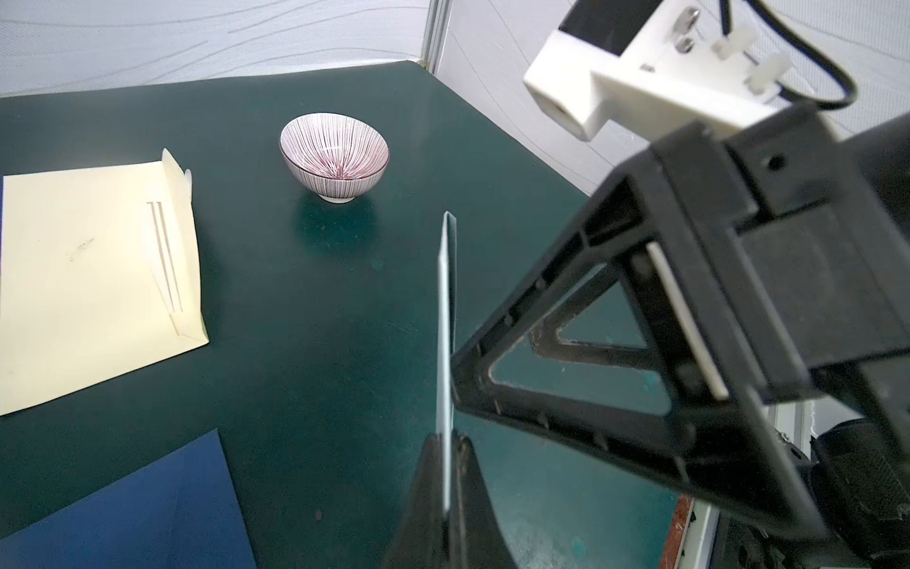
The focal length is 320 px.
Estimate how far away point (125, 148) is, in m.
0.337
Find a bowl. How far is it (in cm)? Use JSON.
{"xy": [335, 147], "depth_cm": 38.3}
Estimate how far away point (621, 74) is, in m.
0.099
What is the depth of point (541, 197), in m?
0.495
